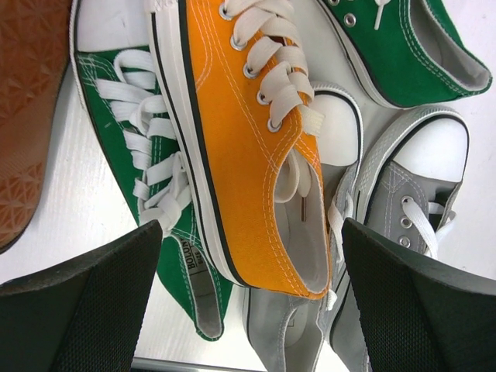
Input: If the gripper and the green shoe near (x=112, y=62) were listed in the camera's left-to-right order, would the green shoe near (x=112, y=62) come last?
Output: no
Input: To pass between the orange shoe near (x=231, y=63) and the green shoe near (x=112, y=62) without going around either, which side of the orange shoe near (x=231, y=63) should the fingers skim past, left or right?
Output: left
